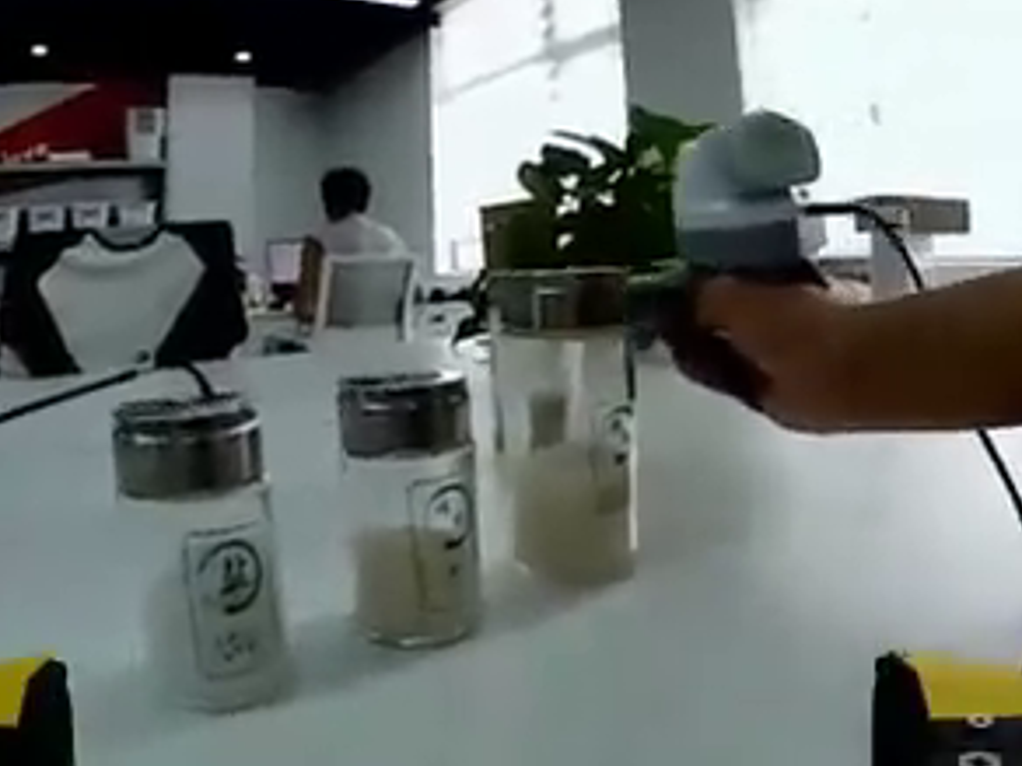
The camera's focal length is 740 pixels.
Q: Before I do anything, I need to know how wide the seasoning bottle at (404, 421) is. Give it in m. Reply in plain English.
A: Just about 0.041 m.
